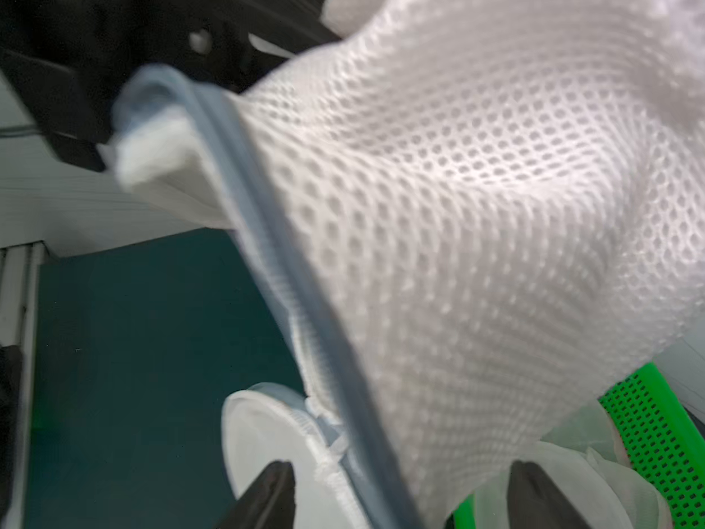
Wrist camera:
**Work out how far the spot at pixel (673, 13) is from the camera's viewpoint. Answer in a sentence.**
The camera is 6.7 cm from the spot at pixel (673, 13).

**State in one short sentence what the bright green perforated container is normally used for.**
It is normally used for holding or carrying items.

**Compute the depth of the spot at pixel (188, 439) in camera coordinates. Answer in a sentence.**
It's 44.4 cm away.

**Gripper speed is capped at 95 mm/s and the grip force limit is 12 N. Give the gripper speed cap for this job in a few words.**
95 mm/s

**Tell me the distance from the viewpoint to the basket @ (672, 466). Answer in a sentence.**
I'd say 36.5 cm.

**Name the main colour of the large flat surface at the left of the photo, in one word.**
Green

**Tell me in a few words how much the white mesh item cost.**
Can't tell from the photo.

